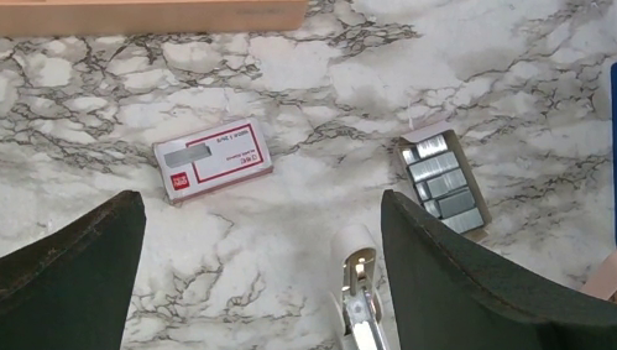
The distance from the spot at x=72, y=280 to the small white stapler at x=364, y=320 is 24.7 cm.
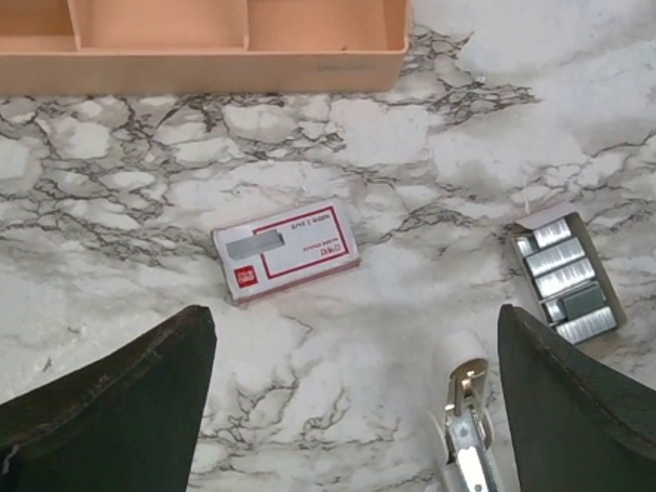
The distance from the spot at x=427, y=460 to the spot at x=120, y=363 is 24.5 cm.
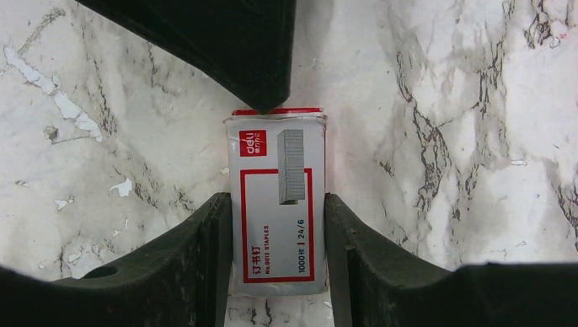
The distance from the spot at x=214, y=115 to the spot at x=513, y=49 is 12.8 cm.
